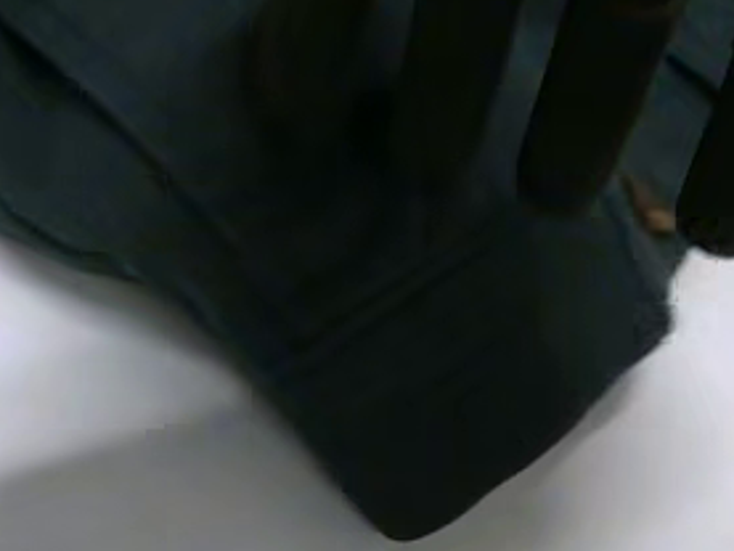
Estimate the true distance between the point at column 711, row 464 and the point at column 367, row 515.
About 9.4 centimeters
The point at column 367, row 515 is how far from the camera?
About 18.1 centimeters
How far back from the lens is the point at column 276, row 409?
About 19.4 centimeters
Compute the depth of the point at column 184, row 414 in camera coordinates.
About 18.4 centimeters
Give me the depth of the point at column 711, row 464.
About 23.5 centimeters
farther from camera: the point at column 557, row 520 or the point at column 194, row 528?
The point at column 557, row 520
What is the direct line distance between the point at column 194, row 528 and the point at column 99, row 467?
About 1.9 centimeters
